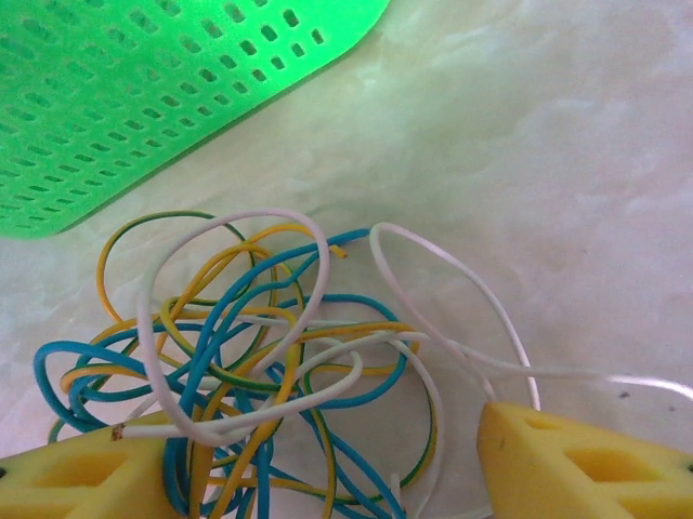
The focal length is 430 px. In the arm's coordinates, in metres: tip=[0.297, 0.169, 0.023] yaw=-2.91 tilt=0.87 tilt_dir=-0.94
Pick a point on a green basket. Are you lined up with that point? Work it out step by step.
Green basket: pixel (131, 97)
Where the gripper would land if lowered vertically: (375, 422)
Gap right in the picture ≈ -0.055 m
Gap up in the picture ≈ 0.087 m
Picture right, in the arm's axes = (cos(yaw), sin(yaw)) = (cos(-2.91), sin(-2.91)) = (-0.973, -0.230)
Picture up, in the arm's axes = (-sin(yaw), cos(yaw)) = (0.230, -0.973)
Move = gap right * picture right + gap up * picture up = -0.055 * (-0.973, -0.230) + 0.087 * (0.230, -0.973) = (0.074, -0.072) m
New position = tip + move = (0.297, 0.169) + (0.074, -0.072) = (0.371, 0.097) m
Distance to move = sqrt(0.074^2 + (-0.072)^2) = 0.103 m
Lined up (within 0.02 m)? 0.103 >= 0.02, so no
